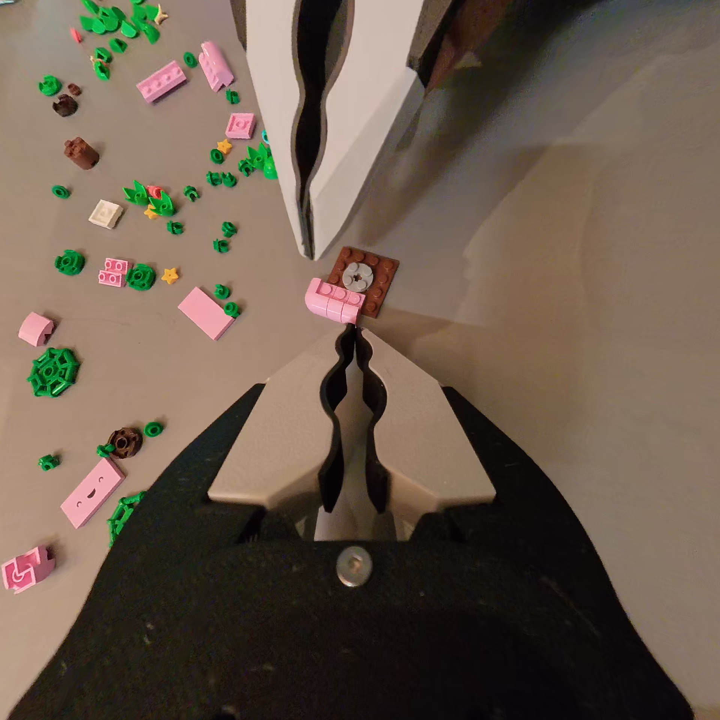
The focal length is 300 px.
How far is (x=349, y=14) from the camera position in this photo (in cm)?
8.2

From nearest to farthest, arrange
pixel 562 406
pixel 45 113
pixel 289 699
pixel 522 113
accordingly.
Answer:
1. pixel 289 699
2. pixel 562 406
3. pixel 522 113
4. pixel 45 113

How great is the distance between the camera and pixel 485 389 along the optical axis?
0.141 metres

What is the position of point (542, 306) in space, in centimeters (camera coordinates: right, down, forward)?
(8.8, -2.6, 14.6)

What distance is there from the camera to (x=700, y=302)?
13.6cm

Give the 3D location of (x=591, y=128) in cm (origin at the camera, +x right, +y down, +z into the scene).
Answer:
(12.4, -12.4, 16.2)

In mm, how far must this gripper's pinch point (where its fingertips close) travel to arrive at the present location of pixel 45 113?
305

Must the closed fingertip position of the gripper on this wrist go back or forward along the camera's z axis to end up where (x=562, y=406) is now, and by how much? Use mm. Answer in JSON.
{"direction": "back", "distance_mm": 18}

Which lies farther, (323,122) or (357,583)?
(323,122)

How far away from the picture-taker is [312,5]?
9.0cm

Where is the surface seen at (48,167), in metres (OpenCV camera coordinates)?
(-0.223, -0.138, 0.216)

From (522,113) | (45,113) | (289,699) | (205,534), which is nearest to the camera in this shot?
(289,699)

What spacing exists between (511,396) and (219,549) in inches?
5.04

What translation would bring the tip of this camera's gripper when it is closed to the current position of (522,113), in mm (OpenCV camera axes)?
(91, -124, 17)

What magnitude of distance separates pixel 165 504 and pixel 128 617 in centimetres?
1.9

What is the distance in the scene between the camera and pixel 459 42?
0.330ft

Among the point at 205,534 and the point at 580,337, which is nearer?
the point at 205,534

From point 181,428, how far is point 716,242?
275 millimetres

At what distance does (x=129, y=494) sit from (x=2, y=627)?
8.5 centimetres

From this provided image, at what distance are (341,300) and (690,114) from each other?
0.203m

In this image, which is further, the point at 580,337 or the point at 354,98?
the point at 580,337

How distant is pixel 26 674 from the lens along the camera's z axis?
142 mm

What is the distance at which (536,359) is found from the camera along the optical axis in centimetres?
14.1

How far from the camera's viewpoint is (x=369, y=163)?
0.321 feet

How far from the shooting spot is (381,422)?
3.26 inches

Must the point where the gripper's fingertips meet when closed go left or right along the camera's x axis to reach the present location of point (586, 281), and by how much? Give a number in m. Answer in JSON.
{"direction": "right", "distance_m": 0.109}

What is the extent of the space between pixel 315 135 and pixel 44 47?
33.3 centimetres
